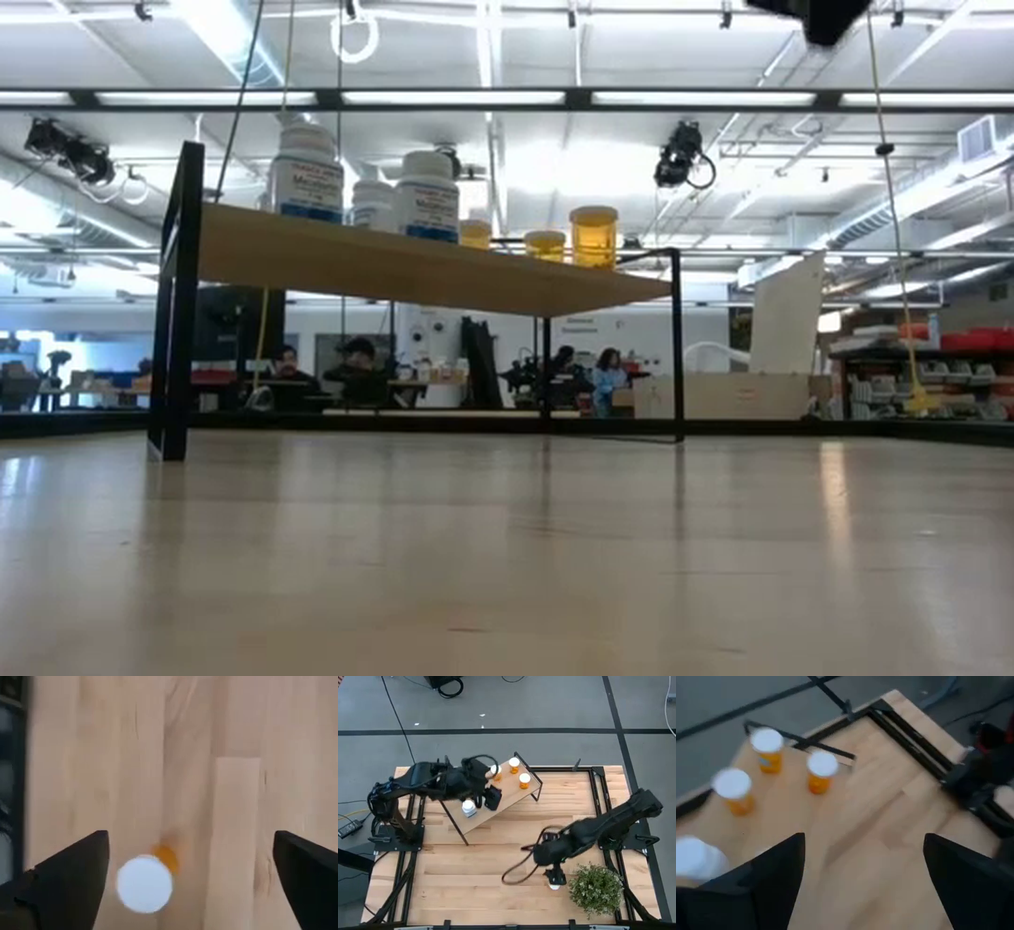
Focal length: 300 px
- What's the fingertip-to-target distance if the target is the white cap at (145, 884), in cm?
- 14.2cm
